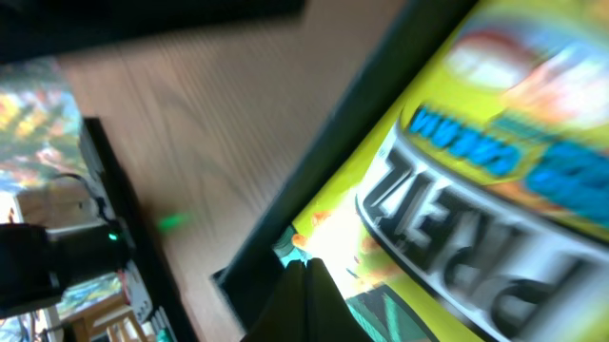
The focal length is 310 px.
Query: Figure out whether the point at x=133, y=67 or the point at x=490, y=77 is nearer the camera.
Result: the point at x=490, y=77
Query: How far does the camera sit from the point at x=304, y=134?
Result: 7.8 inches
Query: How far is the point at x=400, y=157 from where the picture was taken?
Result: 3.4 inches
Query: Give the depth of the point at x=157, y=252 relative to the camera.
Result: 15.2 inches
Query: how about the point at x=63, y=246, is it farther than 10 inches from the camera
Result: yes
